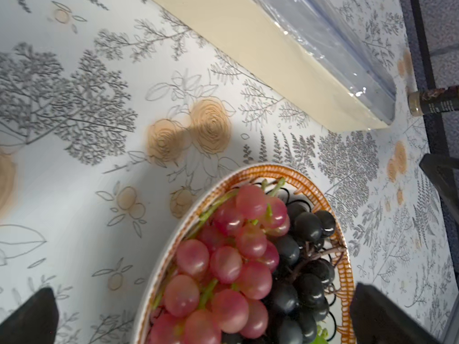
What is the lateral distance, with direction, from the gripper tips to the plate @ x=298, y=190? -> From here, 2.8 inches to the right.
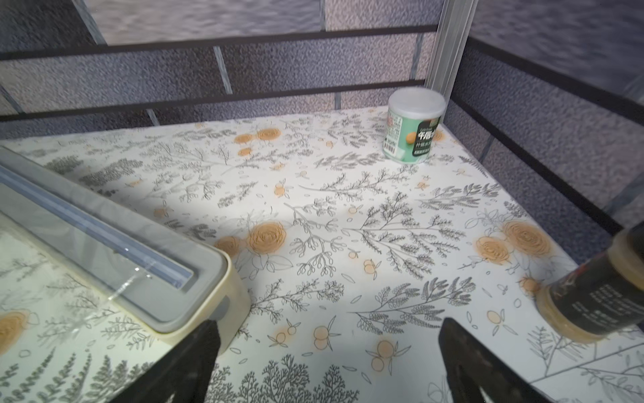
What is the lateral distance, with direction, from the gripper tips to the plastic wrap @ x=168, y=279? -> From here, 3.9 inches to the left.
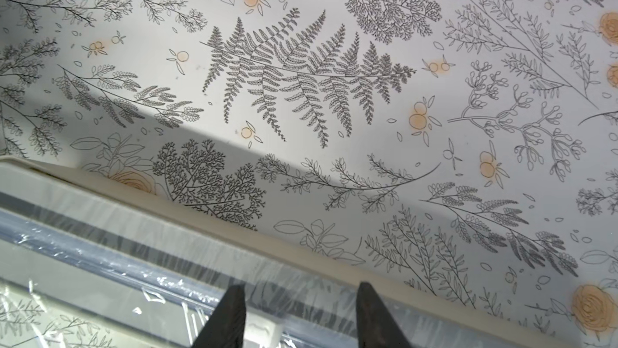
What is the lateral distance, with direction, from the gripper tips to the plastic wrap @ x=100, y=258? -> From here, 3.7 inches to the left.
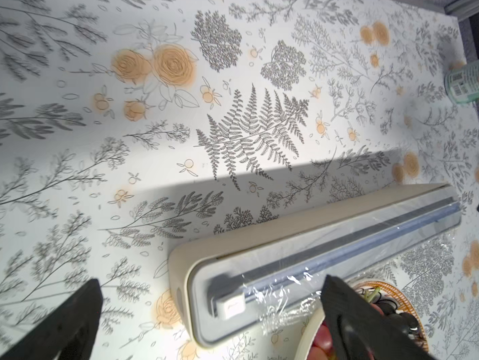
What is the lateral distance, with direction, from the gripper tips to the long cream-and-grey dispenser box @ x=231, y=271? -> From here, 0.5 inches to the right.
